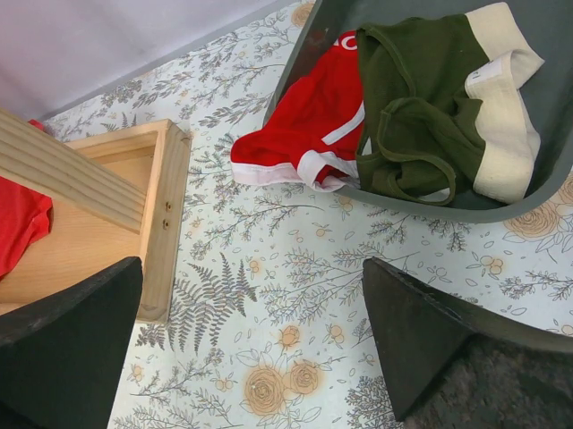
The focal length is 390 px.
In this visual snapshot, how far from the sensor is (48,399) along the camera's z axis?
0.256 ft

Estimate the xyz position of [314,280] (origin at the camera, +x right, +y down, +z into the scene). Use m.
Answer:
(0.027, 0.064, 0.383)

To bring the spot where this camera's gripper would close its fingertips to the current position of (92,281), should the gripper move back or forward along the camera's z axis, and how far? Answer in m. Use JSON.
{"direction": "back", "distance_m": 0.040}

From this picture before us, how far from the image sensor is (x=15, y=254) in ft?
1.735

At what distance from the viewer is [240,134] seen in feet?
1.562

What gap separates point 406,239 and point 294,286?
11.5 centimetres

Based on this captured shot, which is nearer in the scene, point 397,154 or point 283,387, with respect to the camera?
point 397,154

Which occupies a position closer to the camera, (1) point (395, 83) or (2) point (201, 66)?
(1) point (395, 83)

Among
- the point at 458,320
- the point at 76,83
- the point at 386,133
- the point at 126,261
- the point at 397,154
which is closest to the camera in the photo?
the point at 458,320

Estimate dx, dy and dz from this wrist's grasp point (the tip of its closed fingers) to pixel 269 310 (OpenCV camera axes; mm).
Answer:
(-4, 77, 239)

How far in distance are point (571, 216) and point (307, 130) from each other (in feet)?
0.741

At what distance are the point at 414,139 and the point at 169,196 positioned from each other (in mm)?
270

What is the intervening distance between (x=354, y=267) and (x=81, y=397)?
30.4 cm

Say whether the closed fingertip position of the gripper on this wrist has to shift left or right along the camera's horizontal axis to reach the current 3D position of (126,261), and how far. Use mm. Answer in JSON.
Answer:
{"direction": "left", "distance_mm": 43}

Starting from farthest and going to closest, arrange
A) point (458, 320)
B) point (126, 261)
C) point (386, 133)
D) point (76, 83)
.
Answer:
point (76, 83), point (386, 133), point (126, 261), point (458, 320)

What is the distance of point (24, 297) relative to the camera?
0.498 meters

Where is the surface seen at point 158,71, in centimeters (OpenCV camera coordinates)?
(-19.3, -21.7, 57.2)

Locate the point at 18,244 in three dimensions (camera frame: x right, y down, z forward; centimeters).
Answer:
(-38.9, 4.3, 52.7)

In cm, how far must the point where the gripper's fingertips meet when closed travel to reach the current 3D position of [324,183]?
18.6

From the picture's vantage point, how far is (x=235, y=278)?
0.413m

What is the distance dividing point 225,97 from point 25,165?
0.880ft

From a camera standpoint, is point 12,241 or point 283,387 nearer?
point 283,387

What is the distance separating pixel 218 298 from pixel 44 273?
28.1 cm

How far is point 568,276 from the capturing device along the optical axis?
0.317 meters

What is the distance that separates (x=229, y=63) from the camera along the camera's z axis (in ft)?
1.722

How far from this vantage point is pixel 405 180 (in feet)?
1.007

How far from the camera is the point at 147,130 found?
1.517ft
